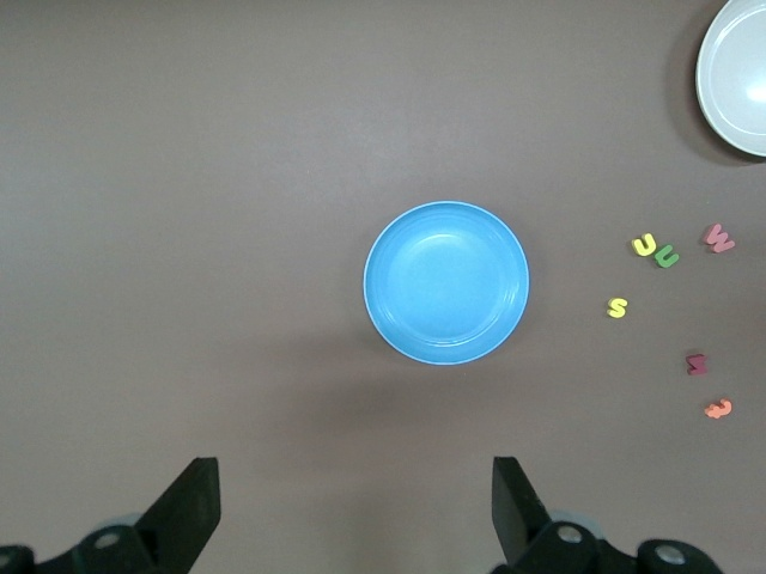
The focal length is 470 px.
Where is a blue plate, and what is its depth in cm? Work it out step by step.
Position in the image: (444, 282)
Edges: (363, 282), (529, 282)
Size in pixels = 529 − 363 = 166 px
True size ≈ 19.8 cm
Distance = focal length × true size / size in pixels = 470 × 19.8 / 166 = 56.1 cm
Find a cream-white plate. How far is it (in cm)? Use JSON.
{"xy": [742, 73], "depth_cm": 52.7}
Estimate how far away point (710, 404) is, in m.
0.596
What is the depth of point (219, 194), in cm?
56.3
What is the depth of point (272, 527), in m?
0.626
